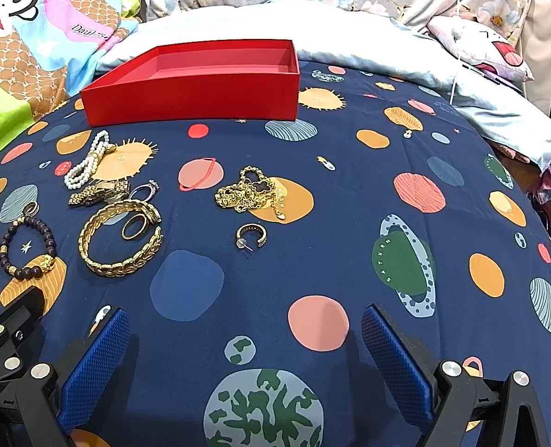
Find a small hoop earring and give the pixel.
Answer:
(252, 236)

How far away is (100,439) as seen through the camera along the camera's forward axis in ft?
0.266

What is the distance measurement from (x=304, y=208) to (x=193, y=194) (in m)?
0.077

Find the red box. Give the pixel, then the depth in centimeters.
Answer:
(197,96), 25.5 centimeters

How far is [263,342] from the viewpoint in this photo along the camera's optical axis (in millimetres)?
125

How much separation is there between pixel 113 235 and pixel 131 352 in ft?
0.267

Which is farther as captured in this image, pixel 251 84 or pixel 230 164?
pixel 251 84

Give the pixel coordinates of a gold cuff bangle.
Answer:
(119, 237)

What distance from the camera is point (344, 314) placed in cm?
13.6

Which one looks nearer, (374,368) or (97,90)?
(374,368)

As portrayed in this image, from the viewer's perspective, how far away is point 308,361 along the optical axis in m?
0.120

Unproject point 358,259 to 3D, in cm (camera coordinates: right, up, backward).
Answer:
(4.8, -2.0, -16.1)

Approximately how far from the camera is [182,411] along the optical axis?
9.9cm

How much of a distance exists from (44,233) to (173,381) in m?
0.144

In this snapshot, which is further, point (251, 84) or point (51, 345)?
point (251, 84)

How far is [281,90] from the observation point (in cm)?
25.0

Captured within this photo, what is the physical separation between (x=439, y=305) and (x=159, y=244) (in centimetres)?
16.7

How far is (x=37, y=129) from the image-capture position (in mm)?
296

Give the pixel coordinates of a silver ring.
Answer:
(145,192)

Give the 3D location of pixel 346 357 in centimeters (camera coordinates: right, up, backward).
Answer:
(3.4, -6.2, -12.1)

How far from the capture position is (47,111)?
35.5cm
